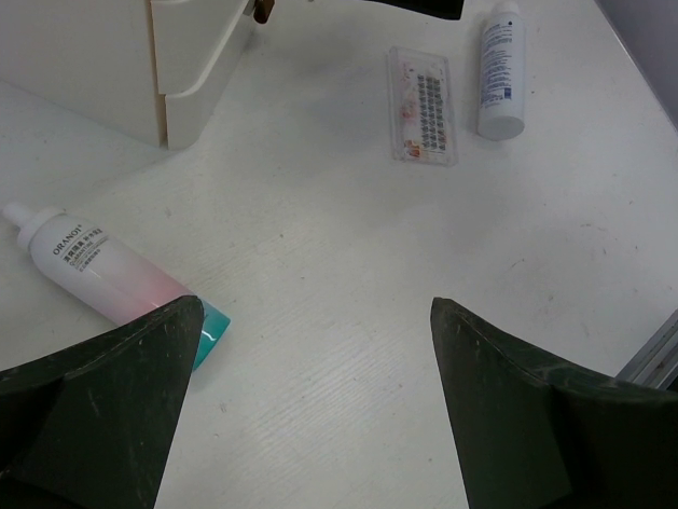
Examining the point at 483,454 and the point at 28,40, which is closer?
the point at 483,454

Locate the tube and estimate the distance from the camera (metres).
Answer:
(101, 279), 0.256 metres

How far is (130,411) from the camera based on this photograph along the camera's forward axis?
9.8 cm

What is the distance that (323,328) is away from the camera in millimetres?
342

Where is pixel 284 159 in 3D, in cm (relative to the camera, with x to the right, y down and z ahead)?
(-4.7, -8.1, 36.2)

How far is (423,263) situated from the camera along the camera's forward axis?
0.387 m

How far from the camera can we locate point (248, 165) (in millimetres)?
350

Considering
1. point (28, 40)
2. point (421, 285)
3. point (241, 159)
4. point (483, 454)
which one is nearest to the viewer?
point (483, 454)

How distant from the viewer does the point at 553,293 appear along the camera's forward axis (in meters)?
0.433

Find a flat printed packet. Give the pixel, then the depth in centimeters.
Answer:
(423, 106), 42.5 centimeters

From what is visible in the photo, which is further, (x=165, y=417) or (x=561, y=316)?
(x=561, y=316)

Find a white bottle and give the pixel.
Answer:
(501, 73)

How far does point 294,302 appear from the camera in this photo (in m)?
0.338

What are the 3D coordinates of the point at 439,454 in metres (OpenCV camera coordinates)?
(0.084, 0.168, 0.353)

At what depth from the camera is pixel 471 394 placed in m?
0.107

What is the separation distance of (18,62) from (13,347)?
0.618 feet

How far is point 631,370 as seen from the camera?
446 millimetres

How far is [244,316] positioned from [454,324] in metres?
0.228

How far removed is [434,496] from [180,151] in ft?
1.139

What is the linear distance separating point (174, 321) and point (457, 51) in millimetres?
448
